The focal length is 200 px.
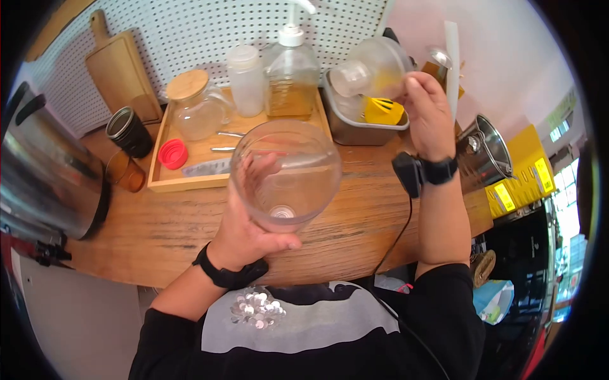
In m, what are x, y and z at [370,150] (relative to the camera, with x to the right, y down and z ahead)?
(0.176, -0.091, 0.417)

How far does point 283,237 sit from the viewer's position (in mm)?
201

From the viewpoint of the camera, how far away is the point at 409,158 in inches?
8.81

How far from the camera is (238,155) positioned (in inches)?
6.01

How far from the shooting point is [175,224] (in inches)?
12.80

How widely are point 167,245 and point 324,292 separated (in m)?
0.297

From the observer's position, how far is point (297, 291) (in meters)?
0.248

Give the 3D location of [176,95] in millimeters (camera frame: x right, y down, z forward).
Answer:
(-209, -169, 274)

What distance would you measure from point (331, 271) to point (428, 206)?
0.199m

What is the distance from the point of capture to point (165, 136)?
0.369 meters

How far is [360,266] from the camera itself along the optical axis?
0.333 m

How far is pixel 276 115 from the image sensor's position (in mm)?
401

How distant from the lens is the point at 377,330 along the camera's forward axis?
0.521ft

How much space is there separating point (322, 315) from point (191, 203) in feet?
0.997

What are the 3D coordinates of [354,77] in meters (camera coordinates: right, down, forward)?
(0.067, -0.124, 0.183)

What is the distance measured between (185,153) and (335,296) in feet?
1.232

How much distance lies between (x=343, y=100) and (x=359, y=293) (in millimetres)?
413
